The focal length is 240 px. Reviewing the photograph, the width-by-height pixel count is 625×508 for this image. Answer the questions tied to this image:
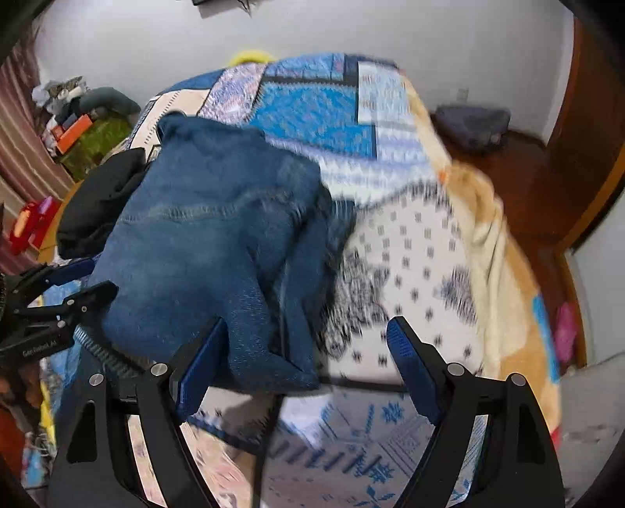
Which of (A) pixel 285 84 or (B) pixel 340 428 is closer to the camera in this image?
(B) pixel 340 428

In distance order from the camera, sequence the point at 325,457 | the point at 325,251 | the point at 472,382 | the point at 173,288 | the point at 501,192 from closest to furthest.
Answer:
the point at 472,382 → the point at 325,457 → the point at 173,288 → the point at 325,251 → the point at 501,192

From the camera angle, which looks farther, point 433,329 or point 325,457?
point 433,329

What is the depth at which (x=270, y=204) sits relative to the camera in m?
0.17

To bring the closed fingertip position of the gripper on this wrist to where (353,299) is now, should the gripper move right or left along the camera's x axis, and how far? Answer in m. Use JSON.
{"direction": "right", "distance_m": 0.032}

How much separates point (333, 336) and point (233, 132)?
0.709 ft

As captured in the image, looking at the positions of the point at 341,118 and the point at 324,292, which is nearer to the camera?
the point at 324,292

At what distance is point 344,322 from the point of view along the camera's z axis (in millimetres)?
155

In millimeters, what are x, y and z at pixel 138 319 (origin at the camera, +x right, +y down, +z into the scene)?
(-122, 44, 142)

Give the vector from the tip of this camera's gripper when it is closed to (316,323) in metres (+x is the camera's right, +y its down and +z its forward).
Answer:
(0.006, 0.006, 0.024)

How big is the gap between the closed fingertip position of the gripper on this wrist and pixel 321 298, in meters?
0.03

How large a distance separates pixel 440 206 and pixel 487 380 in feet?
0.58

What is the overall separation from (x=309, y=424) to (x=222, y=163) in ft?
0.72

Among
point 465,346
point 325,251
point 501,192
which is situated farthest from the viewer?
point 501,192

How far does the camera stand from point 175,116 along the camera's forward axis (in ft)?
0.77

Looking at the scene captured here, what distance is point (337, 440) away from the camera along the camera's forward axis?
9.9 centimetres

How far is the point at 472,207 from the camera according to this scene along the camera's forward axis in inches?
8.20

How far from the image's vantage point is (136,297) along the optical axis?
14.9cm

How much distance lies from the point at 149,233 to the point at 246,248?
108 millimetres

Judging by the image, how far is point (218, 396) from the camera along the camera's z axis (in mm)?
129

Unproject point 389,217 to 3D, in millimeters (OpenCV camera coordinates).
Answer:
(77, -38, 210)

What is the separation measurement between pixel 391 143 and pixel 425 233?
9.86 inches

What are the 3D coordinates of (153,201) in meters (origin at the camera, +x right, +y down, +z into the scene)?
(-0.154, -0.059, 0.204)

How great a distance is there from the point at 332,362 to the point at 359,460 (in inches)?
2.49

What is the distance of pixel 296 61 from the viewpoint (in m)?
0.47

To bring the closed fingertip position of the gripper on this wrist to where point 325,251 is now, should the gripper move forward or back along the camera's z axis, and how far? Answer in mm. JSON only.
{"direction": "forward", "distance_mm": 51}

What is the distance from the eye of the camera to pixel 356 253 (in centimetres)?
19.4
